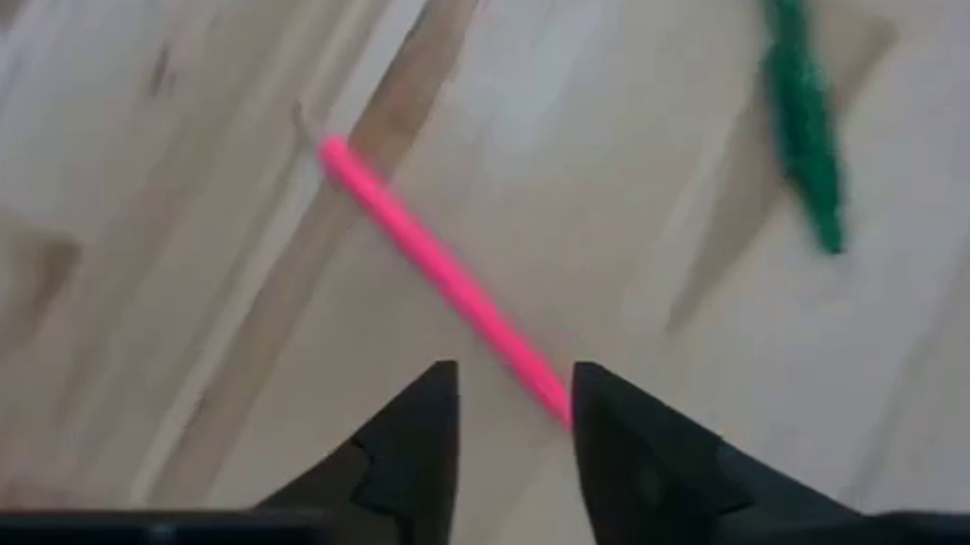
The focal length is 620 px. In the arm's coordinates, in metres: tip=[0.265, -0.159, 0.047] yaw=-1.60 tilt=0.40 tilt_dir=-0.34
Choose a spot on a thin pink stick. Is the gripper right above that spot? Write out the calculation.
Thin pink stick: at (435, 272)
Going straight down, the gripper lands at: (480, 364)
Offset right in the picture ≈ -0.012 m
Offset up in the picture ≈ 0.025 m
Picture right, in the arm's axes = (cos(yaw), sin(yaw)) = (cos(-1.60), sin(-1.60)) = (-0.029, -1.000)
Picture up, in the arm's axes = (-sin(yaw), cos(yaw)) = (1.000, -0.029)
Move = offset right × picture right + offset up × picture up = -0.012 × (-0.029, -1.000) + 0.025 × (1.000, -0.029) = (0.025, 0.011) m
Target = tip + move = (0.265, -0.159) + (0.025, 0.011) = (0.290, -0.148) m
Distance to move = √(0.025² + 0.011²) = 0.027 m
Lined up (within 0.02 m)? 0.027 ≥ 0.02, so no
